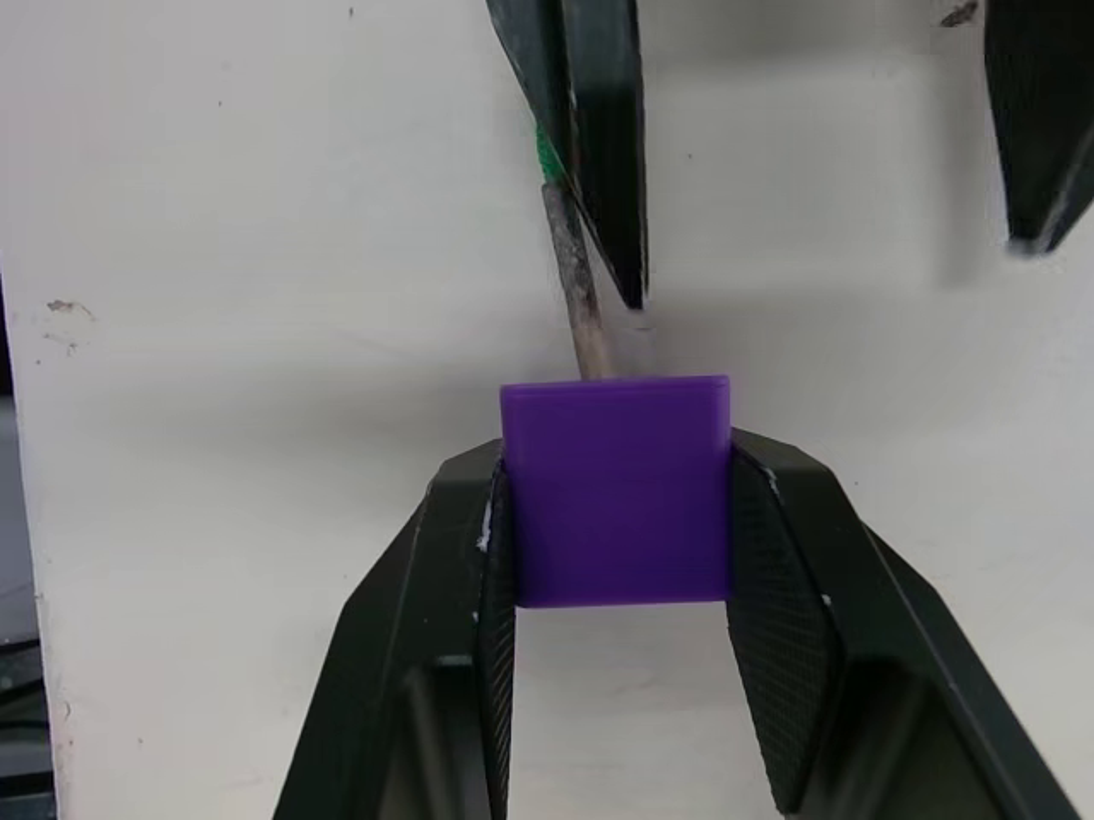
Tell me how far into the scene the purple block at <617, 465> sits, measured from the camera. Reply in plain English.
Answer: The purple block at <617, 465> lies at roughly 8.3 cm from the camera.
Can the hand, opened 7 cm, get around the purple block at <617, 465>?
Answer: yes
